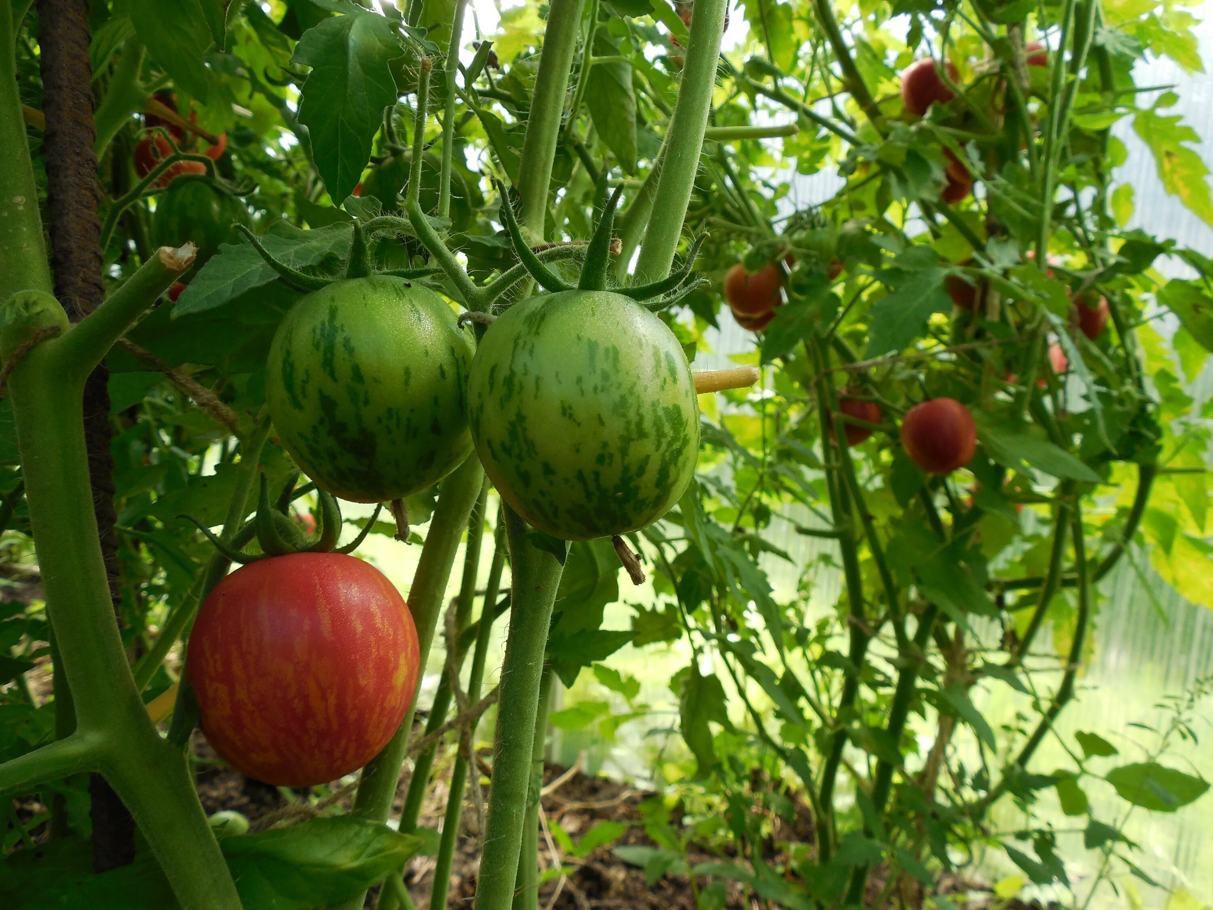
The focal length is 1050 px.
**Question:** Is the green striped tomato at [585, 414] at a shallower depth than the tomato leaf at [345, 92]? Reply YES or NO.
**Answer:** YES

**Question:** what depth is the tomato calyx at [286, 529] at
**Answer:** 32.7 centimeters

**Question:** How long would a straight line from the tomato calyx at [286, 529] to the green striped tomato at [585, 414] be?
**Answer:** 14.2 centimeters

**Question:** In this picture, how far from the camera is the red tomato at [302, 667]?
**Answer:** 29.7 centimeters

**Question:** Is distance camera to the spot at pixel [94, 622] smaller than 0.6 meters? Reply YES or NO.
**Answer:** YES

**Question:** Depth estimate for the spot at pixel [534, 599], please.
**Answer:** 27.6 centimeters

